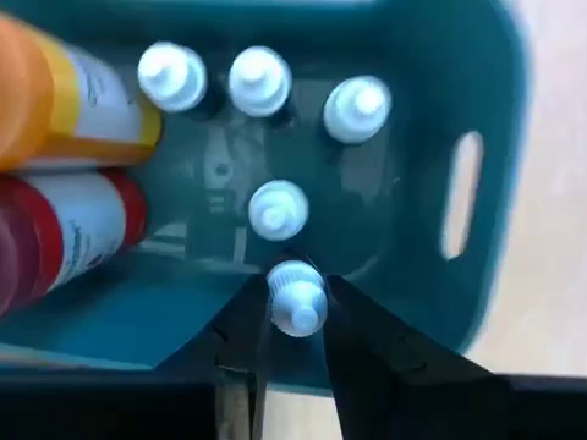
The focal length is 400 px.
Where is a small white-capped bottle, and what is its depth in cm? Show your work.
Location: (295, 280)
Opposite edges: (293, 261), (302, 336)
Apparent size = √((302 - 293)² + (336 - 261)²) = 76 px
Actual size ≈ 2.0 cm
Depth = focal length · actual size / apparent size = 400 · 2.0 / 76 = 10.5 cm
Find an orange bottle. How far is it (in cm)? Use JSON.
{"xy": [15, 103], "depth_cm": 7.8}
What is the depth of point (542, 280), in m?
0.147
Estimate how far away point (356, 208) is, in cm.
14.8
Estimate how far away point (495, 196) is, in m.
0.090
